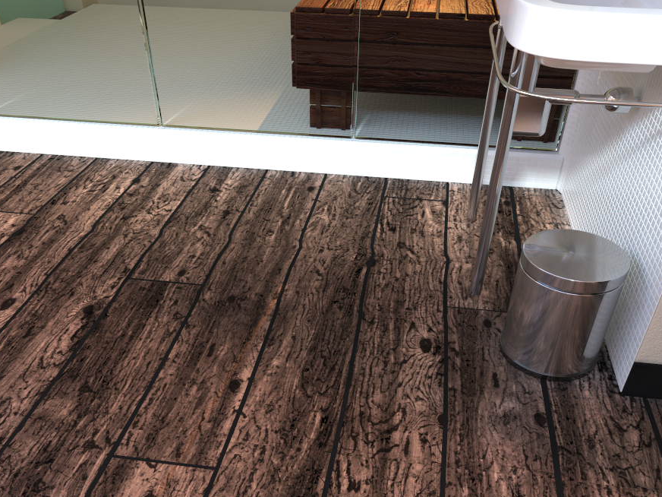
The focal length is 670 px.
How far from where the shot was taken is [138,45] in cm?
224

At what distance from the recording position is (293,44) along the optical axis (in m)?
2.16

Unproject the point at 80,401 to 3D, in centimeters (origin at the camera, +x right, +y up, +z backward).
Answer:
(-53, -33, -143)

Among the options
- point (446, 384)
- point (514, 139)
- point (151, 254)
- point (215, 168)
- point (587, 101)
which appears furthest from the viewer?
point (215, 168)

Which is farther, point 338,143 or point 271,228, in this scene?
point 338,143

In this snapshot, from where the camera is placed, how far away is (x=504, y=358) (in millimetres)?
1554

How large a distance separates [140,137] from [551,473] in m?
1.78

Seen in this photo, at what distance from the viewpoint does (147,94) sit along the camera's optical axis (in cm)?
234

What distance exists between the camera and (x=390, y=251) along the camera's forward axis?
194 cm

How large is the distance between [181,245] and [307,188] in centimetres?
52

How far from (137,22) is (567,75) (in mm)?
1378

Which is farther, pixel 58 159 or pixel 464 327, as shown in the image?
pixel 58 159

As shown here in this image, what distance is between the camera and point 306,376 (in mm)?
1497

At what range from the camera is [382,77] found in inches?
86.0

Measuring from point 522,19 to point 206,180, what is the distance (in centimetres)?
135

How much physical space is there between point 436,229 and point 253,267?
58 centimetres

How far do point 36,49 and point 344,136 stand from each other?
42.9 inches

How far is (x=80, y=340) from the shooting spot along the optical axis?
159 cm

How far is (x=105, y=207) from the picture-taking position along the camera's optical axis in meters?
2.15

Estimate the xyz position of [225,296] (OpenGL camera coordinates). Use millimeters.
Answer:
(-275, -125, -1746)

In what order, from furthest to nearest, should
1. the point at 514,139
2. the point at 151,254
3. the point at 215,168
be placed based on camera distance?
the point at 215,168
the point at 514,139
the point at 151,254

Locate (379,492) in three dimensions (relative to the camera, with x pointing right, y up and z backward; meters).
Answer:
(0.09, -0.45, -1.25)

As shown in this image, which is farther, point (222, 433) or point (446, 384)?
point (446, 384)
